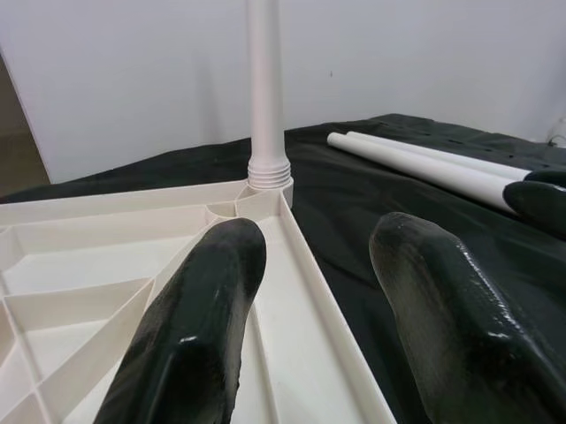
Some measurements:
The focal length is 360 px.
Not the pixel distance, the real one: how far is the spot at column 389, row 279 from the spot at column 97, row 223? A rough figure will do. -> My estimate is 33 cm.
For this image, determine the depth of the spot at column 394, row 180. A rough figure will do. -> The camera is 51 cm from the spot at column 394, row 180.
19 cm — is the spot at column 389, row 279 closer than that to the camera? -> yes
